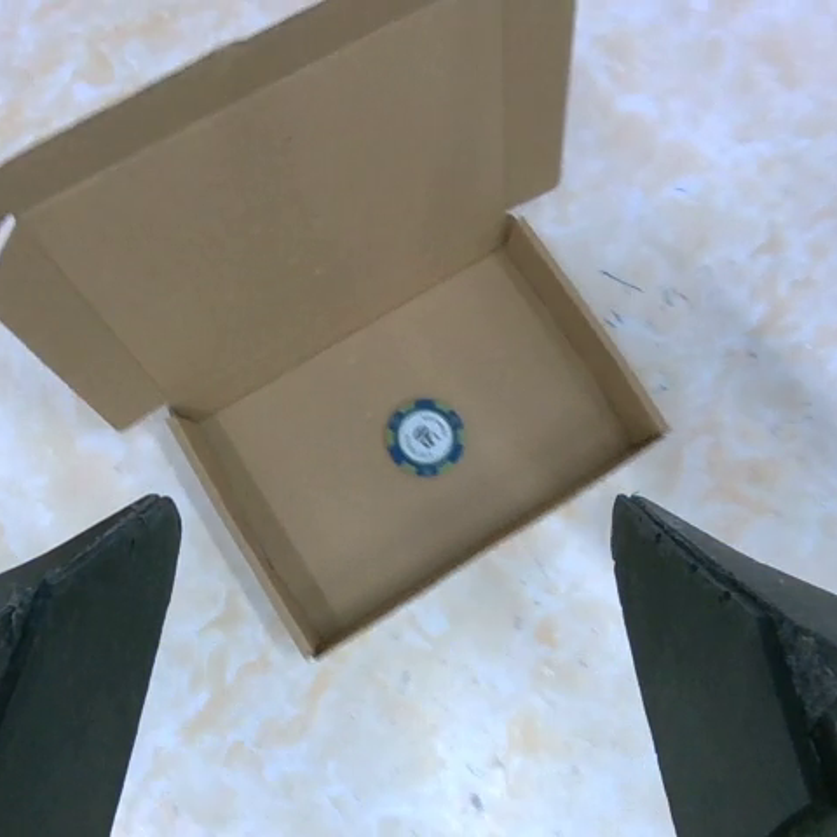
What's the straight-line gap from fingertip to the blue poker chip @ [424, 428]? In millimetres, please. Distance is 237 millimetres.
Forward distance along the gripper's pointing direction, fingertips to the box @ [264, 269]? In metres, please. I'd say 0.174 metres.
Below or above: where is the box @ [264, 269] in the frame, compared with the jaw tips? In the frame, the box @ [264, 269] is above the jaw tips.
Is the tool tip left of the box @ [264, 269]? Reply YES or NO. NO
